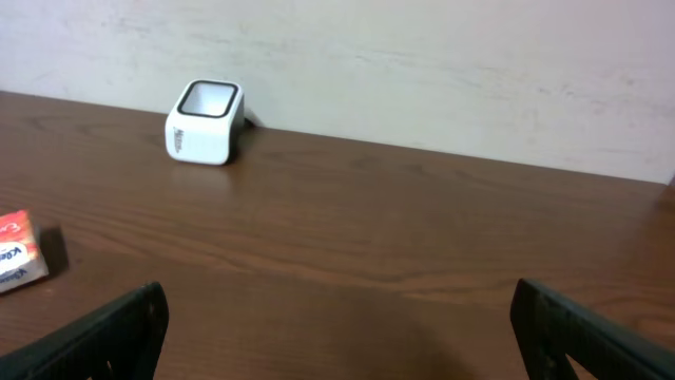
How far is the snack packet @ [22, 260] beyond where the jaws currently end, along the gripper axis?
145mm
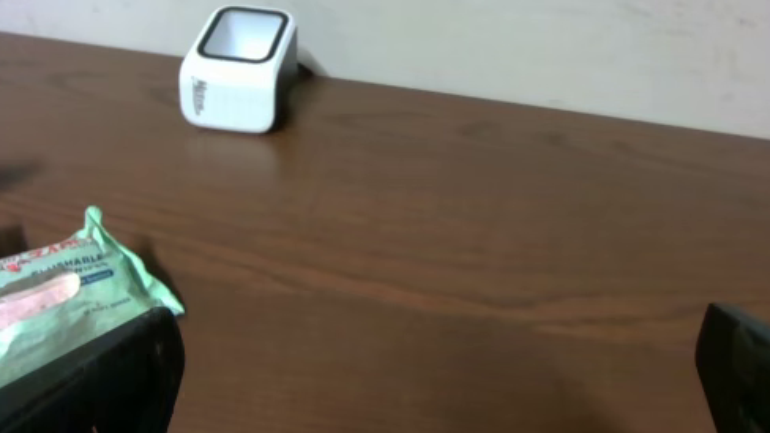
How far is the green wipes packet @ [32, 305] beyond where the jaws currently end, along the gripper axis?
124mm
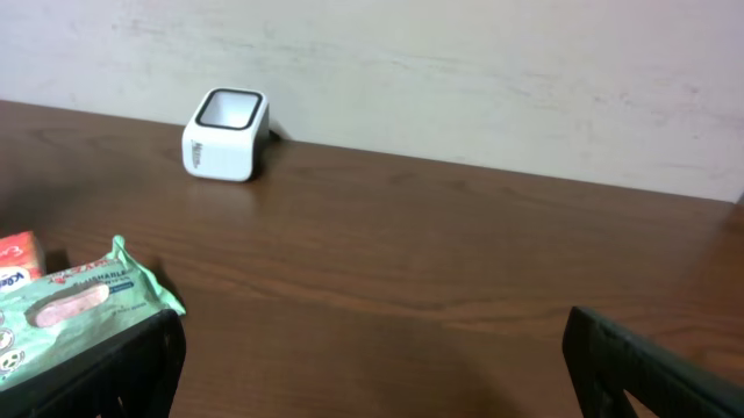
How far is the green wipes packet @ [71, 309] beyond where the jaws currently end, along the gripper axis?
123mm
